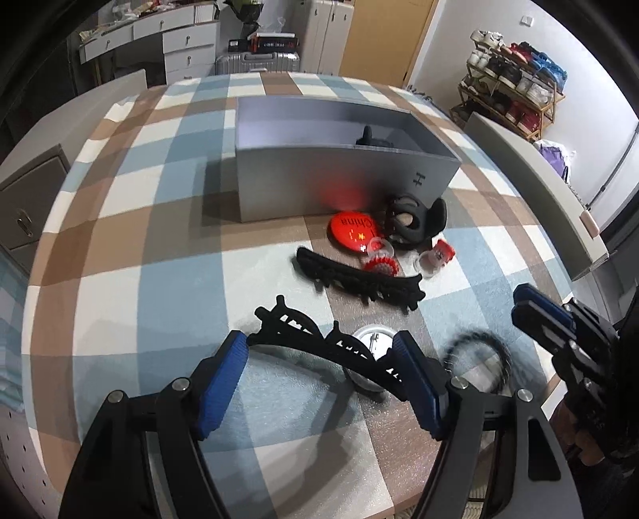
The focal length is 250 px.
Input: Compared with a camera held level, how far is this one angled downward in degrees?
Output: approx. 55 deg
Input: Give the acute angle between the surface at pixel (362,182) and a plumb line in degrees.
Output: approx. 1 deg
